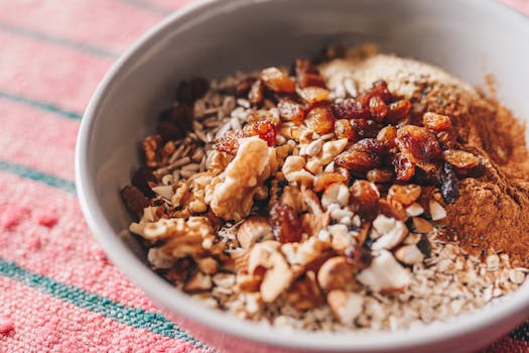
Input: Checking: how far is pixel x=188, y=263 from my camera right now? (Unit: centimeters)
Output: It's 25.0 centimetres away.
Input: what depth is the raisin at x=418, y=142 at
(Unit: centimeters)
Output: Its depth is about 26.1 centimetres.
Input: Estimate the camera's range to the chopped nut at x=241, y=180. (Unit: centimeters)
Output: Depth: 25.5 centimetres.
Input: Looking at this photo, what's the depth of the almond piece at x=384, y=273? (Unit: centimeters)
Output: It's about 24.0 centimetres away.
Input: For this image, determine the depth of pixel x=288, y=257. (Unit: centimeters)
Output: Depth: 24.1 centimetres.
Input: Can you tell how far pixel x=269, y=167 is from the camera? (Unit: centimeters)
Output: 26.2 centimetres or so.
